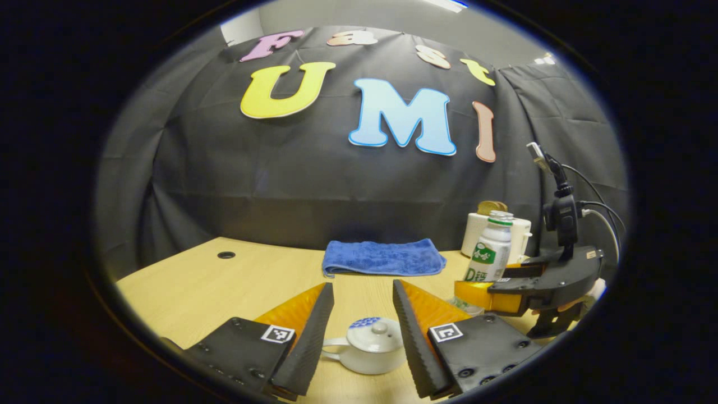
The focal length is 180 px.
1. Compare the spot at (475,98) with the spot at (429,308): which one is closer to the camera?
the spot at (429,308)
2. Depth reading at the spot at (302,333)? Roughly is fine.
7 cm
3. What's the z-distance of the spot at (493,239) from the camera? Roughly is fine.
20 cm
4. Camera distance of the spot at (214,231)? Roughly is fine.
53 cm
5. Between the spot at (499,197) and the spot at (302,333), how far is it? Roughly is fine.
88 cm
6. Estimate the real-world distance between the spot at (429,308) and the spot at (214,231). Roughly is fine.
76 cm
